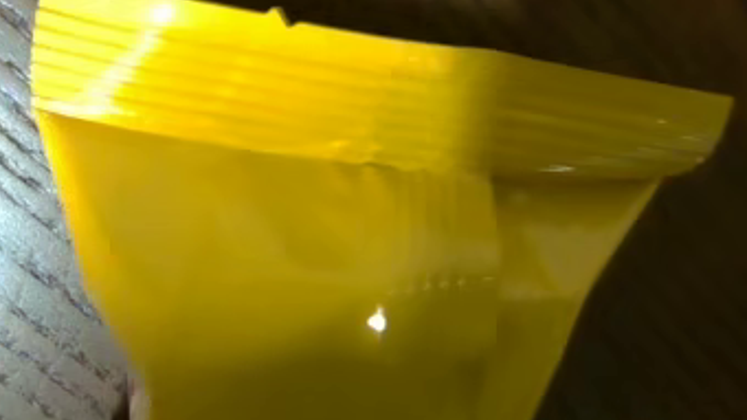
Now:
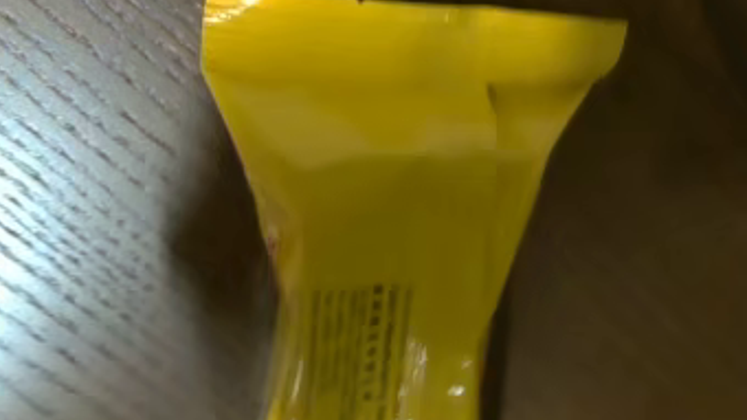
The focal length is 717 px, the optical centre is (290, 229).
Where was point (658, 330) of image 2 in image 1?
out of view
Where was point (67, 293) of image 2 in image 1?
out of view
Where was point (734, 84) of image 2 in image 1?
out of view
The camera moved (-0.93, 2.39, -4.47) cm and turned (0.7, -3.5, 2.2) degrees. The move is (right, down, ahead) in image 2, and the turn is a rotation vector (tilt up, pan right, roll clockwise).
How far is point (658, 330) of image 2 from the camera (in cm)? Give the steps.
Match in image 1: out of view, so can't triangulate
Depth ≈ 14.8 cm
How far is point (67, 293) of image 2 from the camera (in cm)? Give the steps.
Match in image 1: out of view, so can't triangulate
Depth ≈ 14.3 cm
